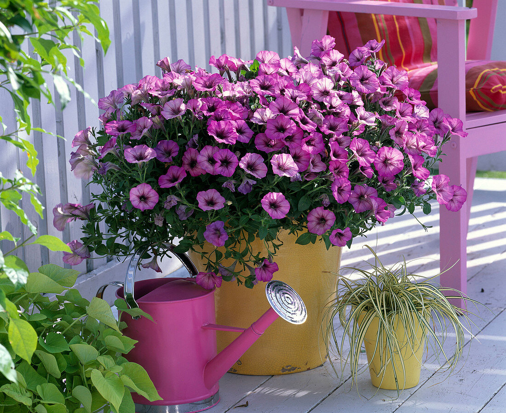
**Question:** how far the magenta flower @ 70,213 from the crackled yellow glaze pot @ 282,333
Tell me briefly.
**Answer:** About 1.5 feet.

**Question:** What distance separates the watering can spout @ 251,334 from the petunia plant @ 257,157? Tell me briefly.
**Answer:** ~1.1 feet

**Question:** Does the gap between the lens and the spot at 485,73 exceed 4 feet? Answer yes or no.
**Answer:** Yes

